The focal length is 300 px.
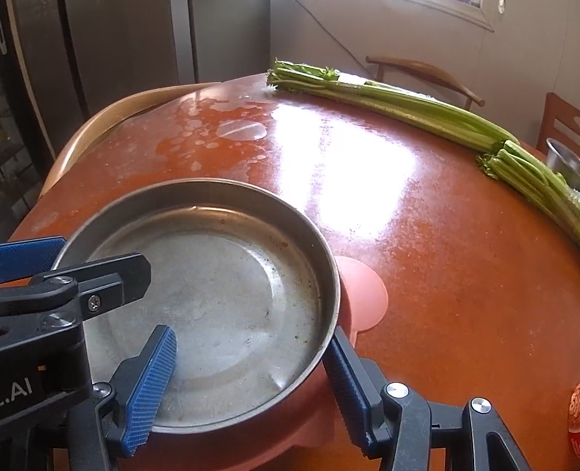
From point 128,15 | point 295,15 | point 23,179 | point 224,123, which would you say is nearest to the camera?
point 224,123

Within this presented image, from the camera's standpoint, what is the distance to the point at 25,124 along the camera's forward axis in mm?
1008

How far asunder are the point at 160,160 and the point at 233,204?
0.171 metres

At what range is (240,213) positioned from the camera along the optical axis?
16.7 centimetres

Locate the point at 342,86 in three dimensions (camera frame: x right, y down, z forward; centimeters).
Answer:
(8.6, -22.7, 41.4)

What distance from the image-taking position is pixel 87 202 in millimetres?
235

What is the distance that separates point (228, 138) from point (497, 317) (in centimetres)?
32.2

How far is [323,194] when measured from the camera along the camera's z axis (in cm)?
26.6

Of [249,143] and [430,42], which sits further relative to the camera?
[430,42]

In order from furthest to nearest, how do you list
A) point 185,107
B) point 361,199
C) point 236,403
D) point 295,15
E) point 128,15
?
point 295,15 → point 128,15 → point 185,107 → point 361,199 → point 236,403

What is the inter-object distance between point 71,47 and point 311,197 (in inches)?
41.10

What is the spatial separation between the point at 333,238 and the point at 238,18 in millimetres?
968

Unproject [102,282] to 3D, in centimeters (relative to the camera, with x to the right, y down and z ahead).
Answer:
(-6.0, 1.5, 8.2)

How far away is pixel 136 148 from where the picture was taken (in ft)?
1.000

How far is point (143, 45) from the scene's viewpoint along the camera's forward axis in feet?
2.053

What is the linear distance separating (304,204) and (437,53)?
45.72 inches

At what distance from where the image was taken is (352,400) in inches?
3.15

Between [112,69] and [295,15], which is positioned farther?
[295,15]

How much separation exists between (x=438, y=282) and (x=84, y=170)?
363mm

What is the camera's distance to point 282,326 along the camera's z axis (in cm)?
12.8

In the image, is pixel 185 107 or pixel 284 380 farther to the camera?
pixel 185 107

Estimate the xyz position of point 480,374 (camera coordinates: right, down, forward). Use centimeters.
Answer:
(13.3, 8.9, 15.7)

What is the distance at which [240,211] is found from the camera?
167 mm
